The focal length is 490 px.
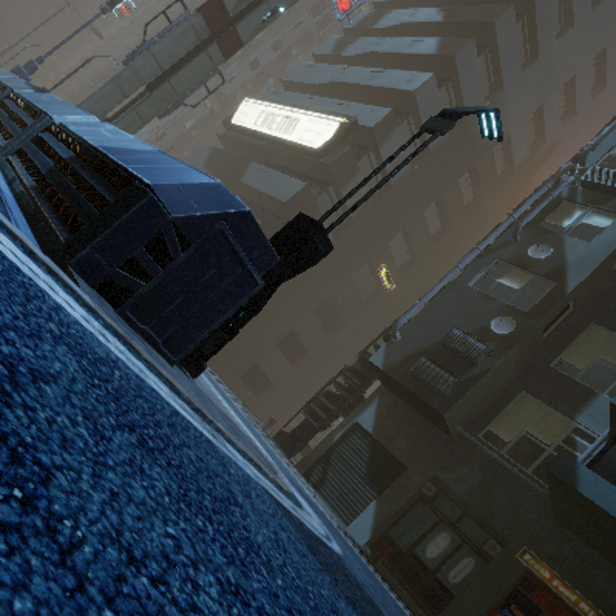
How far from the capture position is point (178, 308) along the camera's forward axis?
5.91 m

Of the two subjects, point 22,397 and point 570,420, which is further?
point 570,420

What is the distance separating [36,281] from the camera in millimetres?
2861

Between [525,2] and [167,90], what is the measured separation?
21468 millimetres

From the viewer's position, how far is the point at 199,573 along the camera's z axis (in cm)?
164

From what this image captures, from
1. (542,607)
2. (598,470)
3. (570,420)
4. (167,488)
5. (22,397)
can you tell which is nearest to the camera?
(22,397)

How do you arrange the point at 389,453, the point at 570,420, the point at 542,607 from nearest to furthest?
1. the point at 542,607
2. the point at 570,420
3. the point at 389,453

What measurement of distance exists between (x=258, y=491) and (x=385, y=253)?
27.0 m

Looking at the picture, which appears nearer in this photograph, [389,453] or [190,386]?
[190,386]

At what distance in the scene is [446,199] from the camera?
31.7 m

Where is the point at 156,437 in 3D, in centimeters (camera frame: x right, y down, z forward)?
(-82, 70, 257)

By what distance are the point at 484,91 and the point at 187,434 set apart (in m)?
31.8

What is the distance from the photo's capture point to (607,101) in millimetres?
37161

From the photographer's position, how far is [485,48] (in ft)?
94.0

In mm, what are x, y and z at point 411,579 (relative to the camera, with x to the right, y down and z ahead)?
(2605, 7150, 13512)

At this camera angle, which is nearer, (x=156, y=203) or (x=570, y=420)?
(x=156, y=203)

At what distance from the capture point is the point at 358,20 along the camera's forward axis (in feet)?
115

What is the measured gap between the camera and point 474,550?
1344cm

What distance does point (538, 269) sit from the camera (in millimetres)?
15971

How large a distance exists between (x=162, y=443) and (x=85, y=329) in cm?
104

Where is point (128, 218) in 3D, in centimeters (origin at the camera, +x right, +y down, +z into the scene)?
(-193, -96, 506)

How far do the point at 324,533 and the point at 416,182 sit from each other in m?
25.1

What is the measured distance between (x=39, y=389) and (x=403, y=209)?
96.8 feet
